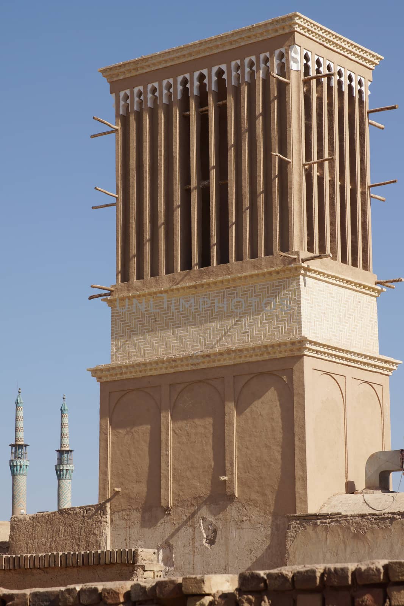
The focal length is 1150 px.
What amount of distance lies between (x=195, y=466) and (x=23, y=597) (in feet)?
24.4

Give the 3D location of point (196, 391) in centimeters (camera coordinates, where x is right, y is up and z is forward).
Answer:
(-8, -130, 1694)

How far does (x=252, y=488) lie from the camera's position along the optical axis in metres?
15.9

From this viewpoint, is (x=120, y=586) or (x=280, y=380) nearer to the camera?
(x=120, y=586)

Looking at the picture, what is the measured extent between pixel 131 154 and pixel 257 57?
270cm

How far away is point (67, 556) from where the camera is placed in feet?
47.5

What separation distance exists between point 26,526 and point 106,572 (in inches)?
157

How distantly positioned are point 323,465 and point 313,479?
392mm

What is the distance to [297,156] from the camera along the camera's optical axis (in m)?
16.8

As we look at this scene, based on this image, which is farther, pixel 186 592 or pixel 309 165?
pixel 309 165

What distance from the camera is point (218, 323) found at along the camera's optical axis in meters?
17.0

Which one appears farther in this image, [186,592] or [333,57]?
[333,57]

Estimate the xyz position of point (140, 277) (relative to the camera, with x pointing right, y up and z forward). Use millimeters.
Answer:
(-982, 401, 18234)

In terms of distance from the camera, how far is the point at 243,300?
16844mm

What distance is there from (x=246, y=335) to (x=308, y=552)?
3359 millimetres

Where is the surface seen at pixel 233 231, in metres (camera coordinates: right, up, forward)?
(0.47, 1.06, 17.11)

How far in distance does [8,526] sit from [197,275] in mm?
6377

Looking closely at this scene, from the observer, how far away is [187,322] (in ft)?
57.0

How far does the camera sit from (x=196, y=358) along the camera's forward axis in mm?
16953

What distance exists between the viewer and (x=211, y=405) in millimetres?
16688

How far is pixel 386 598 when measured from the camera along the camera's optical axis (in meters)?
7.65
